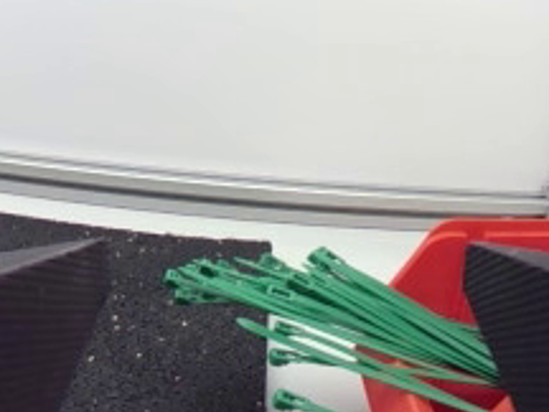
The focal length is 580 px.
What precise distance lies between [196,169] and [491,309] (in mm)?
571

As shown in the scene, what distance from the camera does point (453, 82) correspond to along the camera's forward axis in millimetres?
611

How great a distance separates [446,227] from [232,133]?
1.159ft

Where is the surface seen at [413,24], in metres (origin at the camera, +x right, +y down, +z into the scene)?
(0.150, -0.193, 0.588)

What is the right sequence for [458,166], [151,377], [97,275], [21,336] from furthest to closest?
[458,166], [151,377], [97,275], [21,336]

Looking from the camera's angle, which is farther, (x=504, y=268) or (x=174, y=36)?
(x=174, y=36)

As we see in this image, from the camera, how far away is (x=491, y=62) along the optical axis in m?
0.601

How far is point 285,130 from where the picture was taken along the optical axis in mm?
633

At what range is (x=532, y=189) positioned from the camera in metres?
0.653

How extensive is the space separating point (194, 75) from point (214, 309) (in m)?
0.289

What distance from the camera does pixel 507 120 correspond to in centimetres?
62.5

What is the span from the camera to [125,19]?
59.0 cm

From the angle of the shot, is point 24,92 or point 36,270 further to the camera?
point 24,92

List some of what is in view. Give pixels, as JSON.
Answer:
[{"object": "green cable ties", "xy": [331, 324]}]

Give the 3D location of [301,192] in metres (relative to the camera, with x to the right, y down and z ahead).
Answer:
(0.028, -0.015, 0.613)

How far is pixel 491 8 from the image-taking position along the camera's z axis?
579mm

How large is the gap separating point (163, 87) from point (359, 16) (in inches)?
8.94

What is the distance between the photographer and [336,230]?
2.006 feet
